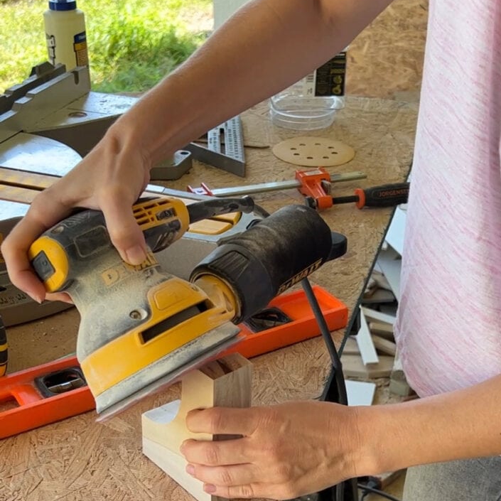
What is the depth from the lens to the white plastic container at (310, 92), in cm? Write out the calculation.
Opposite edges: (270, 119), (346, 69)
Actual size across the view ≈ 18.6 cm
Size in the image = √((346 - 270)² + (119 - 69)²) = 91 px
Focal length ≈ 760 px
Depth = focal length · actual size / size in the image = 760 · 18.6 / 91 = 155.3 cm
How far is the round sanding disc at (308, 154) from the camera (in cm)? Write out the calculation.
Opposite edges: (272, 151), (355, 153)
Actual size across the view ≈ 15.7 cm
Size in the image = √((355 - 272)² + (153 - 151)²) = 83 px
Depth = focal length · actual size / size in the image = 760 · 15.7 / 83 = 143.8 cm
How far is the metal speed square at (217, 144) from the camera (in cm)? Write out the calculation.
Opposite edges: (183, 149), (244, 149)
Actual size across the view ≈ 11.1 cm
Size in the image = 244 - 183 = 61 px
Depth = focal length · actual size / size in the image = 760 · 11.1 / 61 = 138.3 cm
